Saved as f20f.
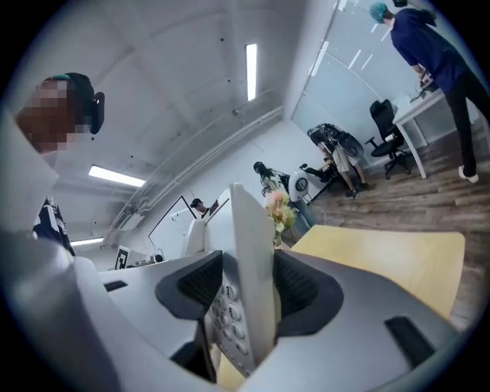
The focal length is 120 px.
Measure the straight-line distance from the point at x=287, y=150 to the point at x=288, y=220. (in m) I'd say 3.65 meters.
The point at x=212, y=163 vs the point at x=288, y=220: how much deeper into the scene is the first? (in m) by 3.22 meters
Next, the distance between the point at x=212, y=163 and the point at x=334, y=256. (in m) About 3.77 meters apart.
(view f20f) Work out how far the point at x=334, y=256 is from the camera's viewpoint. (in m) 0.32 meters, roughly.
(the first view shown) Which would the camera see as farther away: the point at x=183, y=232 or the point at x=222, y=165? The point at x=222, y=165 is more distant.
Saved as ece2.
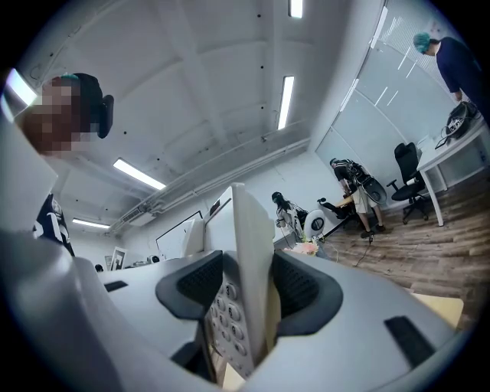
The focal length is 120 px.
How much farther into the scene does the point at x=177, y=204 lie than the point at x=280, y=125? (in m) 0.77 meters, approximately.
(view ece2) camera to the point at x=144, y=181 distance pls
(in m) Somewhere near 1.98 meters.
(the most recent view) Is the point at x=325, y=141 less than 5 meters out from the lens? Yes.
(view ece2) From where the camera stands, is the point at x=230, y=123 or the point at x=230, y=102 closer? It looks like the point at x=230, y=102 is nearer.
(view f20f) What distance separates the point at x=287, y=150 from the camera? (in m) Depth: 3.49 meters.
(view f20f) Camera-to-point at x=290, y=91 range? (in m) 2.56 meters or so.
